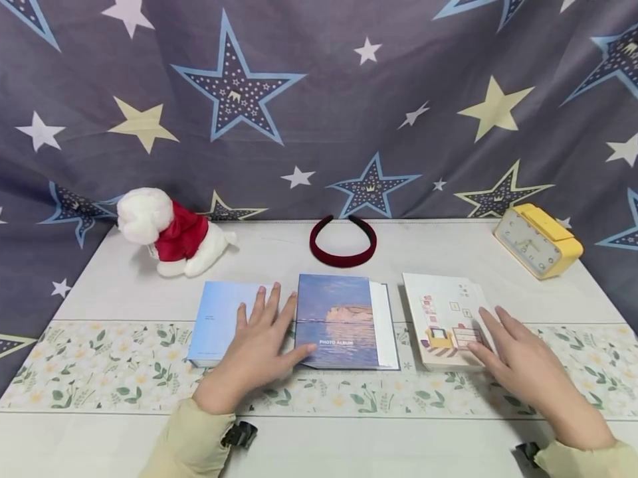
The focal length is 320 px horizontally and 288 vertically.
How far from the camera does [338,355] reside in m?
0.49

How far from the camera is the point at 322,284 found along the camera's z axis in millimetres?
571

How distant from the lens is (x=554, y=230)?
0.56 metres

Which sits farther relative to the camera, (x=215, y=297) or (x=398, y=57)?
(x=215, y=297)

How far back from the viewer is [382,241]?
0.69 meters

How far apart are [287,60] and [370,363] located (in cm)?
49.4

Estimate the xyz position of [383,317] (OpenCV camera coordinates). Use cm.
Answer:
(11.0, 15.0, 55.0)

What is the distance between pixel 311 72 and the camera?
0.44m

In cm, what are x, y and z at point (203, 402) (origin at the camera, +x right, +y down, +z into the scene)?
(-13.2, 20.8, 36.6)

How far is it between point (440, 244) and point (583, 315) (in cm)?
27.3

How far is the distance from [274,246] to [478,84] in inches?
19.20

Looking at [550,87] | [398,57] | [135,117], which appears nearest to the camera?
[398,57]

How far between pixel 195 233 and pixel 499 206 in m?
0.64

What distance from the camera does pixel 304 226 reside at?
29.28 inches

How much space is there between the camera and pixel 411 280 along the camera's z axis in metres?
0.56

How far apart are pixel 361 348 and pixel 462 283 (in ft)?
0.77

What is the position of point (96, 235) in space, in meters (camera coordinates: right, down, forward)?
(-0.483, -0.007, 0.693)

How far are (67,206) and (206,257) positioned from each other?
286 mm

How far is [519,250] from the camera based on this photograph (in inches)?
25.70

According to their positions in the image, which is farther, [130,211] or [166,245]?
[166,245]

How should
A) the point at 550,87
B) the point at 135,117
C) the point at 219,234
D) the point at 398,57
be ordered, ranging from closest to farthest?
the point at 398,57
the point at 550,87
the point at 135,117
the point at 219,234

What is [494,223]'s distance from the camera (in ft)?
2.35

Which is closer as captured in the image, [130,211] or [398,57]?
[398,57]
